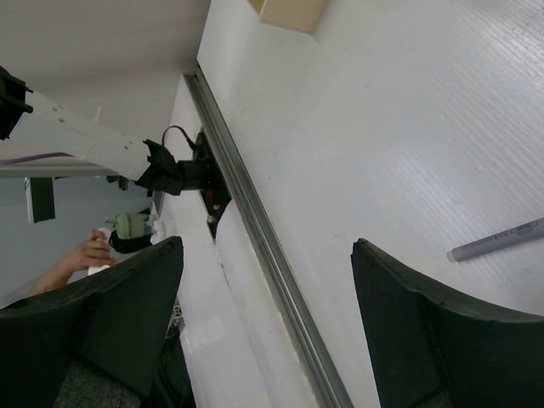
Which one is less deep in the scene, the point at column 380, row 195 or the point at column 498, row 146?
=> The point at column 498, row 146
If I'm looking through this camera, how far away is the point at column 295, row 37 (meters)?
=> Approx. 0.436 metres
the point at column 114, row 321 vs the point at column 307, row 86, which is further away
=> The point at column 307, row 86
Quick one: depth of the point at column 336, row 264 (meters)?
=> Approx. 0.393 metres
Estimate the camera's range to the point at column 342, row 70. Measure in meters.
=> Approx. 0.366 metres
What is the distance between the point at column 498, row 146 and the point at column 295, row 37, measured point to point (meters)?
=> Approx. 0.298 metres
